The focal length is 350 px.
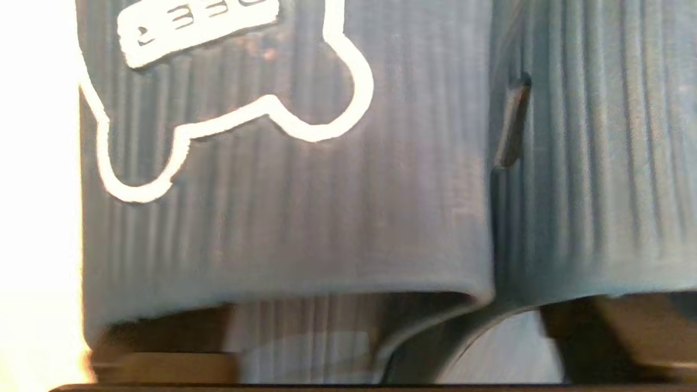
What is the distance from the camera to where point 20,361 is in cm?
12.8

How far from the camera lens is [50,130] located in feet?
0.392

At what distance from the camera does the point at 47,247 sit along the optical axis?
125 mm

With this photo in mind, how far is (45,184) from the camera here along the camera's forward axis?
0.400 ft

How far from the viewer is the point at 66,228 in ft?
0.412

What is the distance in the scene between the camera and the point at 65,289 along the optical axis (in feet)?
0.421

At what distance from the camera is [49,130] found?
0.392 feet

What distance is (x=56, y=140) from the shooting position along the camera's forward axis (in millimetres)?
121

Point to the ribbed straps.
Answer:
(282, 217)
